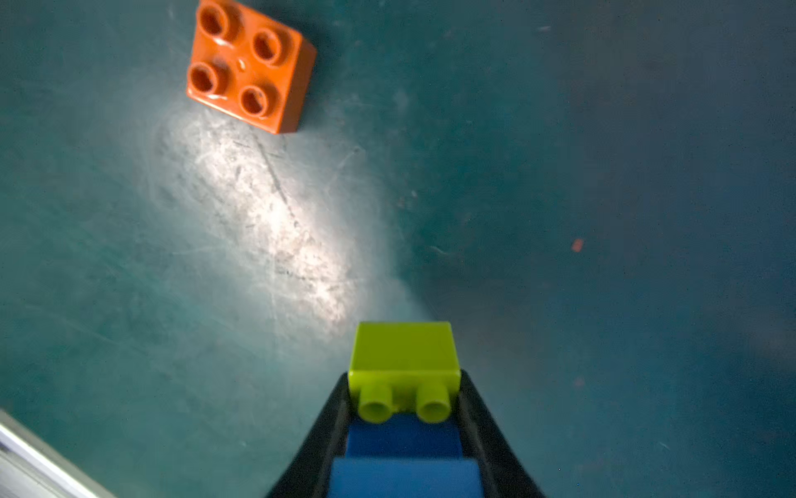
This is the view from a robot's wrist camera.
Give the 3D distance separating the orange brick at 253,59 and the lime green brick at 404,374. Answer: ~3.9 inches
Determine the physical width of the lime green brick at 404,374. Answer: ~1.3 inches
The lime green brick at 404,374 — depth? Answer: ~3.1 inches
